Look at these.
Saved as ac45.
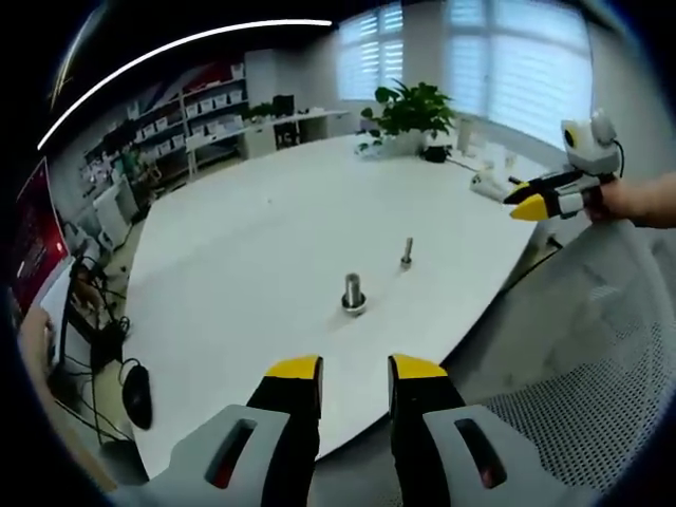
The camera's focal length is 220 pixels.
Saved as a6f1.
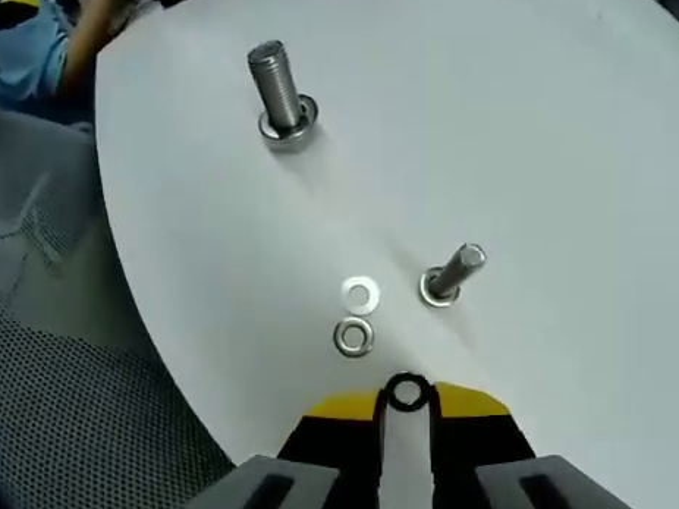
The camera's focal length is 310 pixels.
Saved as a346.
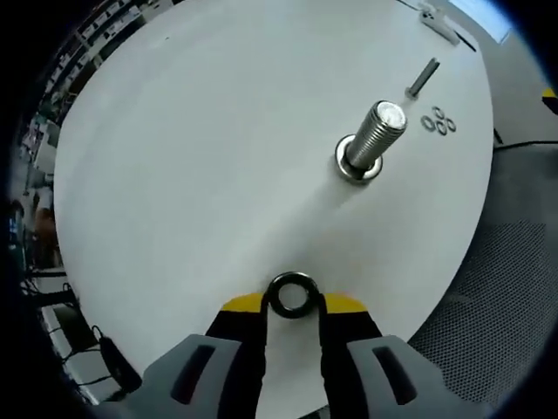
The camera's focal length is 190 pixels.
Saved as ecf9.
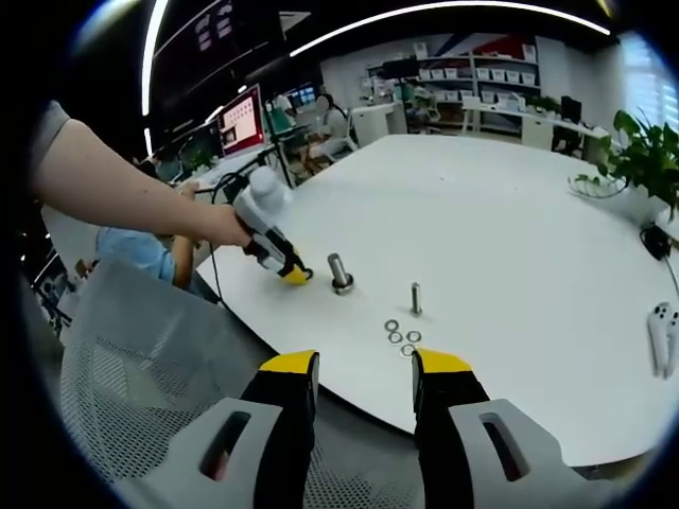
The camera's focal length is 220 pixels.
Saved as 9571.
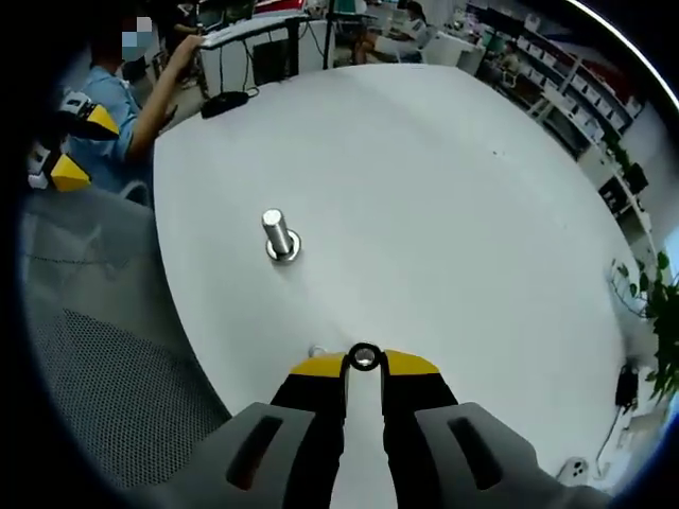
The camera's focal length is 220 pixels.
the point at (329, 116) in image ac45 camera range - 287.6 centimeters.
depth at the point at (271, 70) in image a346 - 14.8 centimeters.
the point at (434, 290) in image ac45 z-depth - 35.2 centimeters.
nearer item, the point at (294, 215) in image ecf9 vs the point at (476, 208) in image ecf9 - The point at (476, 208) in image ecf9.
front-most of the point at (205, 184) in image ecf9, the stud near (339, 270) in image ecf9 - The stud near (339, 270) in image ecf9.
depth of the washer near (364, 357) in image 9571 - 12.0 centimeters.
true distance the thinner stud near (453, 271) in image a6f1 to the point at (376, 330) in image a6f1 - 5.5 centimeters.
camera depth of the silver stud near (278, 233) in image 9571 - 18.1 centimeters.
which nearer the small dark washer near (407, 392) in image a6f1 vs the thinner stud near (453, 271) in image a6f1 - The thinner stud.
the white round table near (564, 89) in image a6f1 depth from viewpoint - 17.8 centimeters.
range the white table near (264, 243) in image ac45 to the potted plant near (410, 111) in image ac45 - 77.5 centimeters.
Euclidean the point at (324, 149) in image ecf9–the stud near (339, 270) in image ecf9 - 239.3 centimeters.
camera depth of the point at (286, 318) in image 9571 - 20.1 centimeters.
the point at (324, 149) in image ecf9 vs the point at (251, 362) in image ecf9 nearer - The point at (251, 362) in image ecf9.
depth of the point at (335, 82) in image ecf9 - 447.9 centimeters.
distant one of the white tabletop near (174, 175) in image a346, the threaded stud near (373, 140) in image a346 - The white tabletop.
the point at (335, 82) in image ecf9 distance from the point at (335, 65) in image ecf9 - 50.0 centimeters.
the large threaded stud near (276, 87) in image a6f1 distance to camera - 13.8 centimeters.
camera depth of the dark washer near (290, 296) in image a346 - 12.4 centimeters.
